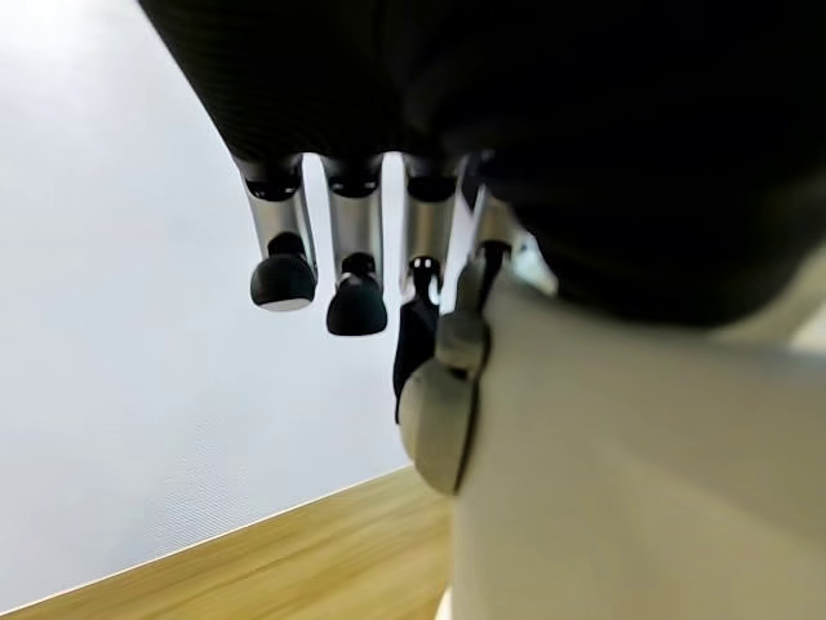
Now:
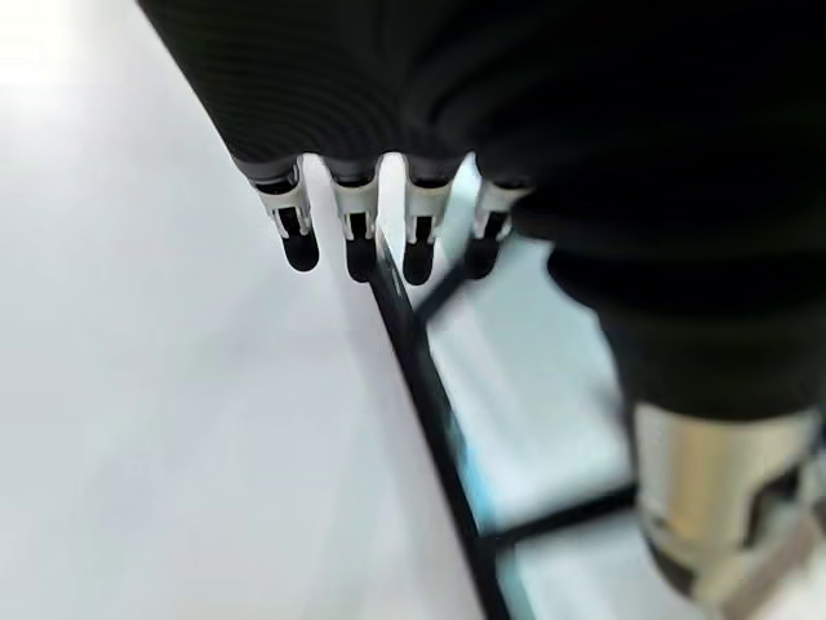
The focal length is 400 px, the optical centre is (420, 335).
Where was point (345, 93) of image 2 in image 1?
on the gripper
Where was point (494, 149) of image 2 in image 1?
on the gripper
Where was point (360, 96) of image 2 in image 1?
on the gripper
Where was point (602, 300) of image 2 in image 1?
on the gripper
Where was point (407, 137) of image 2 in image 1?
on the gripper
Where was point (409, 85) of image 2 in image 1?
on the gripper
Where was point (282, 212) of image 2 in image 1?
on the gripper
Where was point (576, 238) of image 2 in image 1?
on the gripper
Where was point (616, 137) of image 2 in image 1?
on the gripper
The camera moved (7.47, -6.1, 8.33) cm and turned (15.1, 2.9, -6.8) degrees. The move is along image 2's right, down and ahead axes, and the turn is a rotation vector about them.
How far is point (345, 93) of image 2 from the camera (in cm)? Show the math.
In image 1: it moves with the camera, so can't triangulate
Depth ≈ 6.3 cm
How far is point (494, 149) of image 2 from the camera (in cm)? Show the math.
In image 1: it moves with the camera, so can't triangulate
Depth ≈ 6.1 cm
